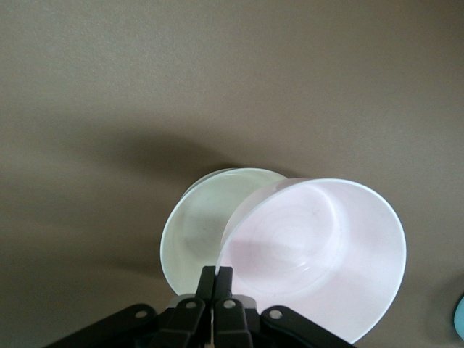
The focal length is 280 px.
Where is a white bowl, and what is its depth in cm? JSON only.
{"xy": [313, 246], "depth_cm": 20.7}
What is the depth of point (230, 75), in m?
0.216
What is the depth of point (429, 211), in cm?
31.5
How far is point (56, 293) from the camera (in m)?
0.233
